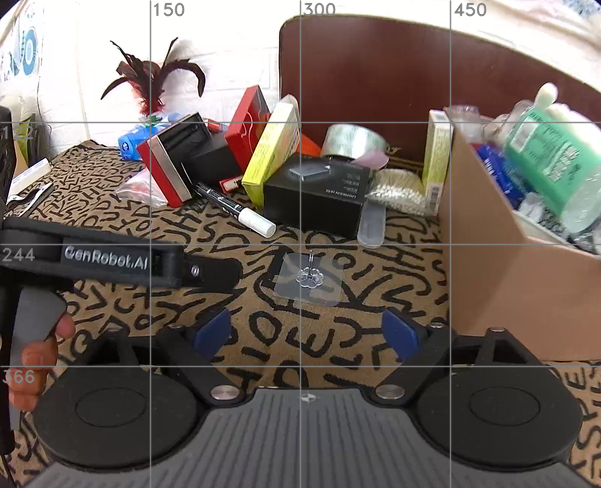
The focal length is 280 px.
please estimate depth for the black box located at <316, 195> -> 10.7 inches
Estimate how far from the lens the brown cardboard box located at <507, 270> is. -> 5.0 inches
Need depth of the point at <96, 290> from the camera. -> 9.0 inches
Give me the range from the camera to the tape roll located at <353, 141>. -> 13.9 inches
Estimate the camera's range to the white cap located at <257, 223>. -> 11.6 inches
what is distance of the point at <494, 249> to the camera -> 5.8 inches
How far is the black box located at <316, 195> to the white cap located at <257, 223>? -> 2.8 inches
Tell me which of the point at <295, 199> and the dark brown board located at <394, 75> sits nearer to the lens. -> The point at <295, 199>
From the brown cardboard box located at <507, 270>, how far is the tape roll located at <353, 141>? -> 10.9 inches
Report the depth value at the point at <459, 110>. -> 11.5 inches
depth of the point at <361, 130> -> 13.8 inches
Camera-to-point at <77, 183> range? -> 16.9 inches
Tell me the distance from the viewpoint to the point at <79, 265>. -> 3.0 inches
